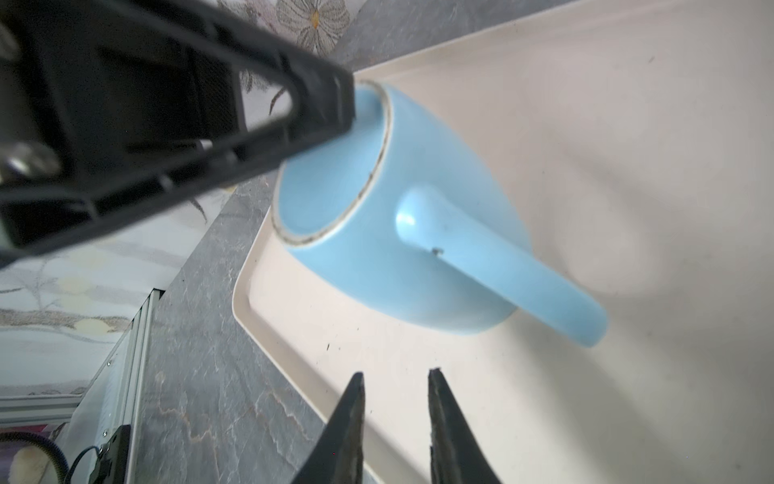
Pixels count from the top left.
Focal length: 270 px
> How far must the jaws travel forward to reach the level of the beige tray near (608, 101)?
9.3 centimeters along the approach axis.
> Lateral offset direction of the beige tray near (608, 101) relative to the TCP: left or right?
Right, that's it.
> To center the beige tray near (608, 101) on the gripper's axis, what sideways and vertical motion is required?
Move 11.3 centimeters to the right and 8.0 centimeters up.
